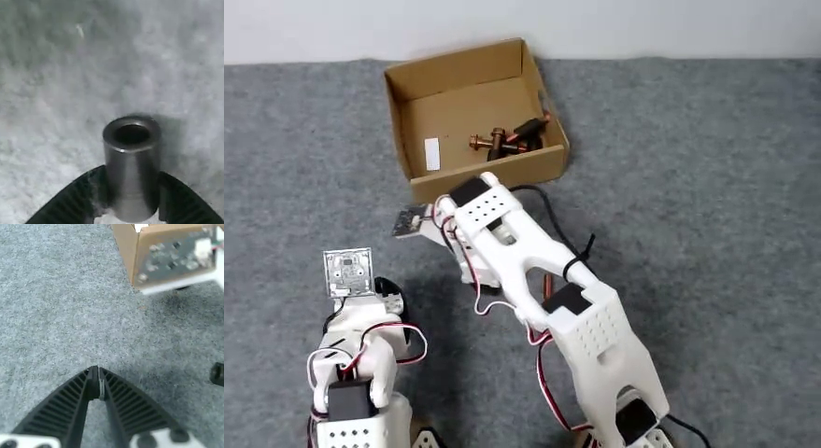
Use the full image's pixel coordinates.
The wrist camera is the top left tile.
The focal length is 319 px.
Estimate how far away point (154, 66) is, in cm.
10.0
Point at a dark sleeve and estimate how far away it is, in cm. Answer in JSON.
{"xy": [132, 160], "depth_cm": 9.6}
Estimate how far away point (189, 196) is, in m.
0.108
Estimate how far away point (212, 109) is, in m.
0.106
